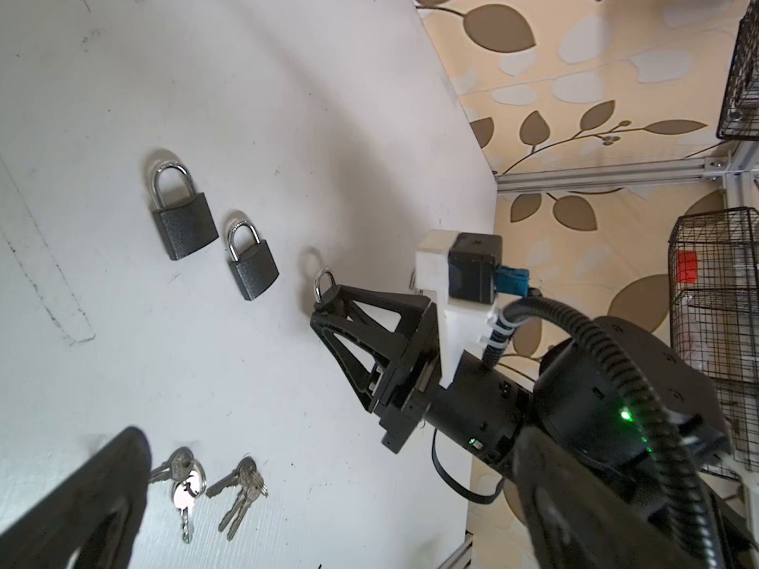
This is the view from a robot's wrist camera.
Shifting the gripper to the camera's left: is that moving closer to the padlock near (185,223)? yes
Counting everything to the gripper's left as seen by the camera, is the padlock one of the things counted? yes
